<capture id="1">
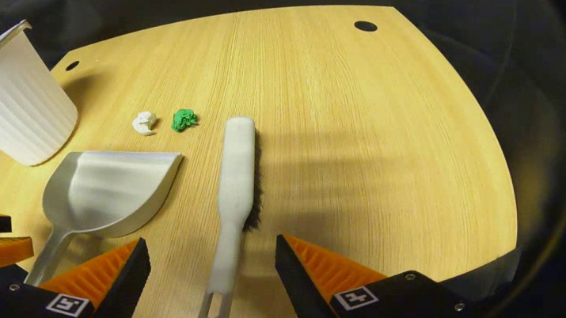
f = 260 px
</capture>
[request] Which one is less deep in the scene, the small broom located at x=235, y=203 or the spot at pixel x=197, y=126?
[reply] The small broom located at x=235, y=203.
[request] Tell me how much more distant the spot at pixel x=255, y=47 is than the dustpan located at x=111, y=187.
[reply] 6.4 inches.
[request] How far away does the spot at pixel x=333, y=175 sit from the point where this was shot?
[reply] 11.7 inches.
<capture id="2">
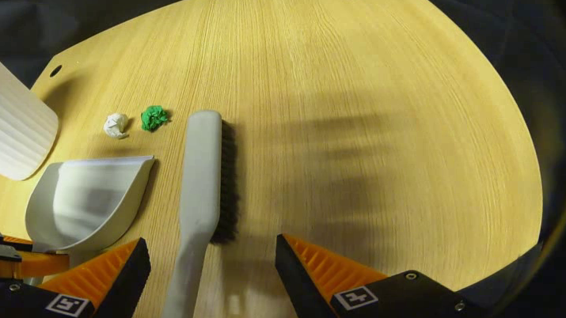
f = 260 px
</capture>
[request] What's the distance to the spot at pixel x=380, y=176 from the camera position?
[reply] 9.1 inches.
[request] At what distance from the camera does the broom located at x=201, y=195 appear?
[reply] 7.7 inches.
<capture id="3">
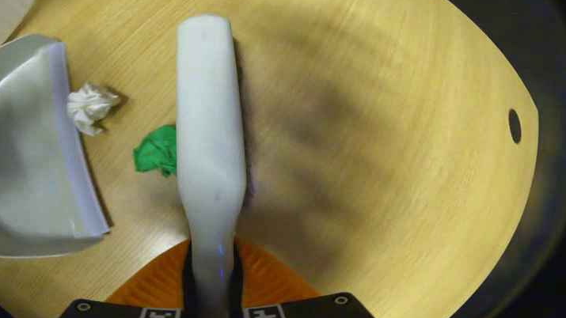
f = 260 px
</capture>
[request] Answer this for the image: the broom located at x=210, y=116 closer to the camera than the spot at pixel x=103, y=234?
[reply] Yep.
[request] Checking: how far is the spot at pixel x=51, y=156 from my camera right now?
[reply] 5.7 inches.
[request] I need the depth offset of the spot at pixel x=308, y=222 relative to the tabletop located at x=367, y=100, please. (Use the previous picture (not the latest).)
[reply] -1.8 inches.
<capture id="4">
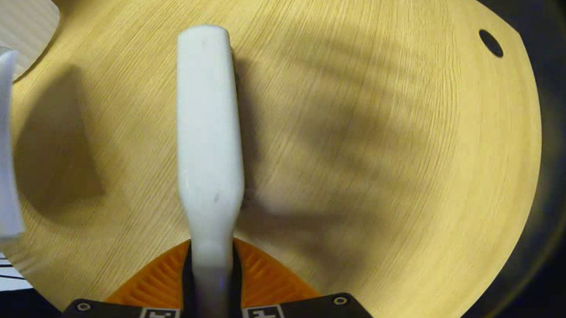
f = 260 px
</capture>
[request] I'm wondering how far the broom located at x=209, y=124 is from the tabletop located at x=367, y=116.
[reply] 5.3 inches.
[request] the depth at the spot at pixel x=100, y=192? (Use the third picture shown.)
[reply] 6.1 inches.
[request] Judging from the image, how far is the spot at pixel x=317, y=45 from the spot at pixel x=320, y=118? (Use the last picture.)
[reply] 3.0 inches.
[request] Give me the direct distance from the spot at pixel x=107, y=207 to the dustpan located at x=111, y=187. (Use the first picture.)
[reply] 1.5 inches.
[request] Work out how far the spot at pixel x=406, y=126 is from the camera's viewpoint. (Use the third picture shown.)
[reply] 8.3 inches.
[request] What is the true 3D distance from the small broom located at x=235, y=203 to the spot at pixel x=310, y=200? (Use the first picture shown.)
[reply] 3.6 inches.
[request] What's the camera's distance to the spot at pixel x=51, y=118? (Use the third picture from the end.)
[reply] 13.2 inches.
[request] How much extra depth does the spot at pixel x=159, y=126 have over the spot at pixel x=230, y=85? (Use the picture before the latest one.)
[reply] 1.9 inches.
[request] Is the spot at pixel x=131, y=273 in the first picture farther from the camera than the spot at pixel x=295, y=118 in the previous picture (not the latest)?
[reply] Nope.
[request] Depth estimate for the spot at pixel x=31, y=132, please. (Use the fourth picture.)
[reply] 6.5 inches.
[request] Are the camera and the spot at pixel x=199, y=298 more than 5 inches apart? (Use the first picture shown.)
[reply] Yep.
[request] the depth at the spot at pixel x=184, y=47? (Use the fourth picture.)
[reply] 4.4 inches.
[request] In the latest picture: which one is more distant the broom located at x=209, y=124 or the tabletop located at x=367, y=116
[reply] The tabletop.
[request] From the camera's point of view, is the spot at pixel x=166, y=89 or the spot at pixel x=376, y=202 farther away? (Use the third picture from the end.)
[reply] The spot at pixel x=166, y=89.
